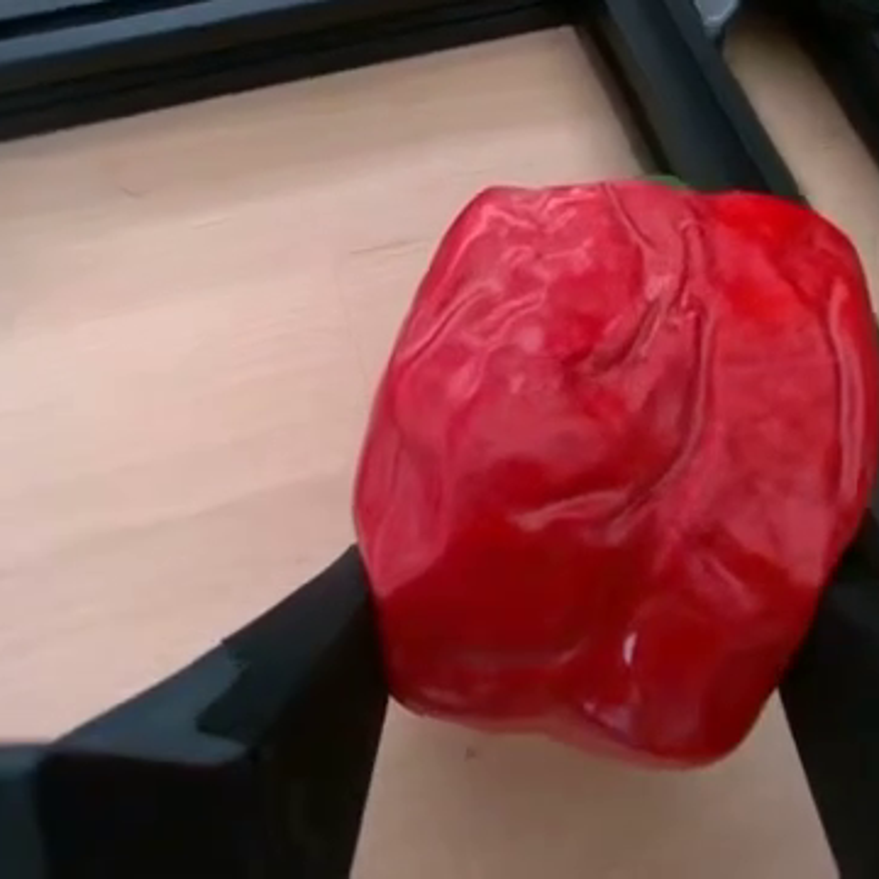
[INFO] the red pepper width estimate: 53 mm
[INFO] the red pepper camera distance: 77 mm
